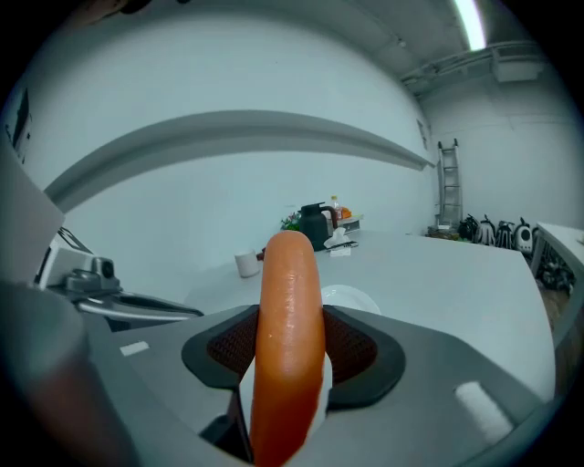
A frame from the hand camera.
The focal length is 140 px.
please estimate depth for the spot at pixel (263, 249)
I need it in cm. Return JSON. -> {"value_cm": 73.2}
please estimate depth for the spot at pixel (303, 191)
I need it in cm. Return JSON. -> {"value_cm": 82.2}
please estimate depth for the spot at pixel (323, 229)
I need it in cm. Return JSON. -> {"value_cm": 60.7}
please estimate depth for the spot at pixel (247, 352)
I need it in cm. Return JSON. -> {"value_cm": 7.7}
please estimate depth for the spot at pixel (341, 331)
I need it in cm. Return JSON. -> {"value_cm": 7.4}
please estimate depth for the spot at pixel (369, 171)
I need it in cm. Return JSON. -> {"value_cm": 106.8}
